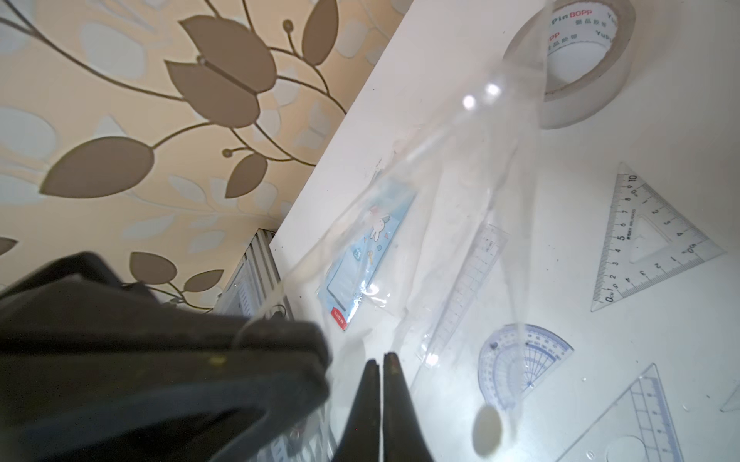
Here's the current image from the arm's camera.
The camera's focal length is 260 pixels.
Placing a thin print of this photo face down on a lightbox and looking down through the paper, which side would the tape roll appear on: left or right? Left.
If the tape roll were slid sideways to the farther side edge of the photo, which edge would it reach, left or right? Left.
